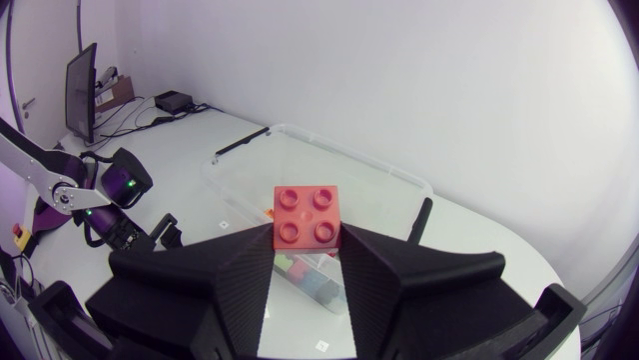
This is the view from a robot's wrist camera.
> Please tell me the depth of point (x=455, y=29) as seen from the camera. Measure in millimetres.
340
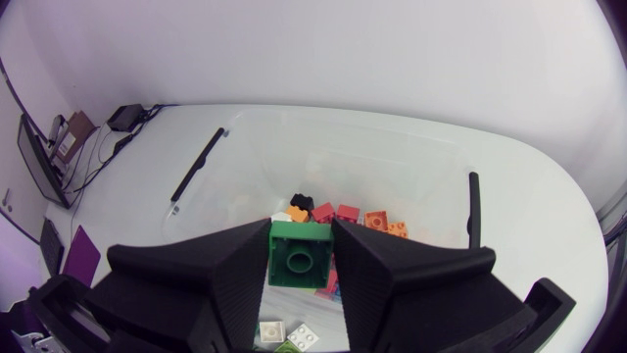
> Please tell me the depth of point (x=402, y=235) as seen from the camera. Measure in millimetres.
288
